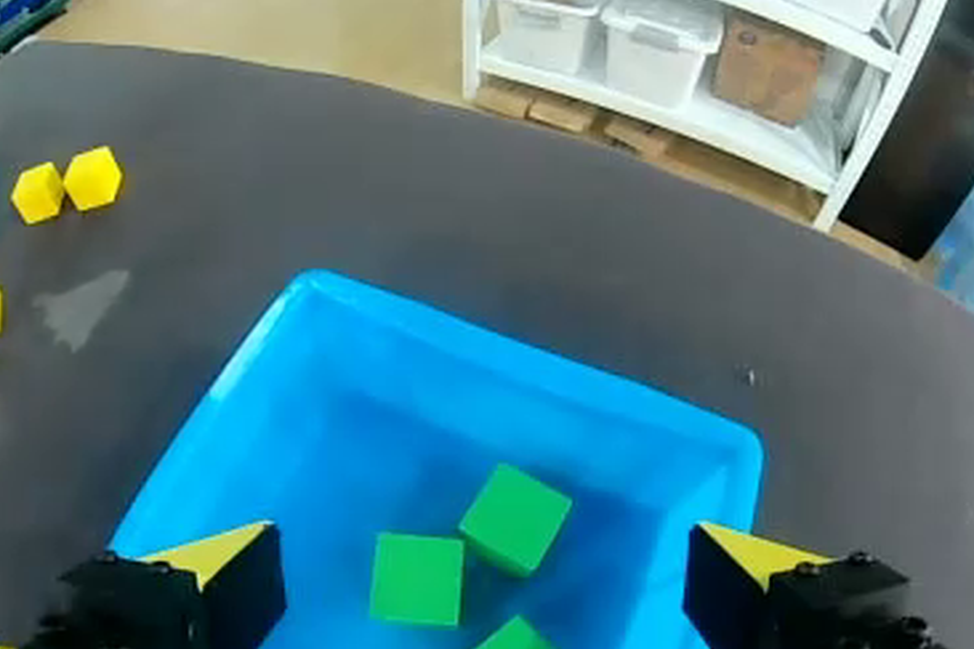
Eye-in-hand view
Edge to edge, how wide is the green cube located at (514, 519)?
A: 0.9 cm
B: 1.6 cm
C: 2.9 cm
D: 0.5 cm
C
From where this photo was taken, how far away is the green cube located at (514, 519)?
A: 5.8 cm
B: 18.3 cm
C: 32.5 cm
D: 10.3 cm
B
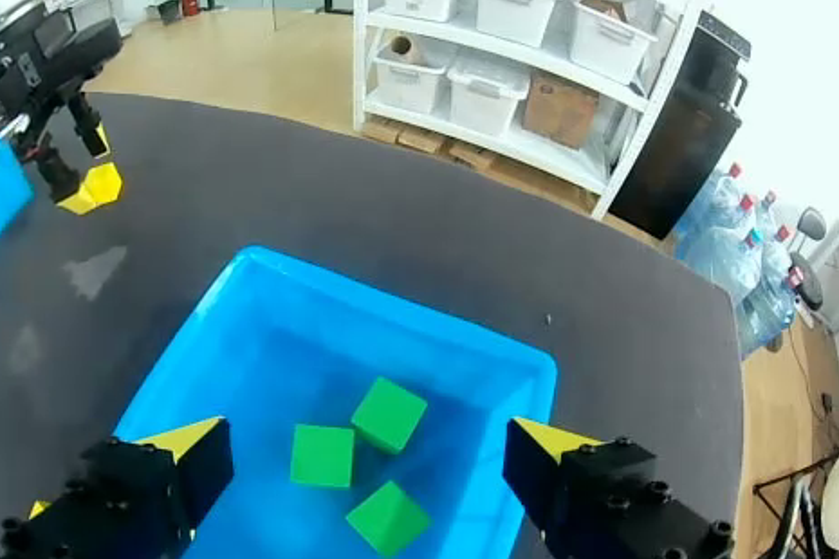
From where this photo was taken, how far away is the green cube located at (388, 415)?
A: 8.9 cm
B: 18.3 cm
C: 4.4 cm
B
